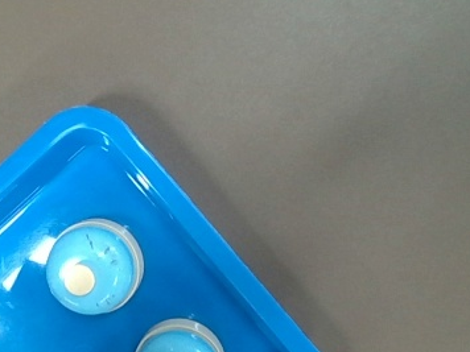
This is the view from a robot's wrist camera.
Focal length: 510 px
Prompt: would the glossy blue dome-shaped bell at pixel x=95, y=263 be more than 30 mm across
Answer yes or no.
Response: Yes.

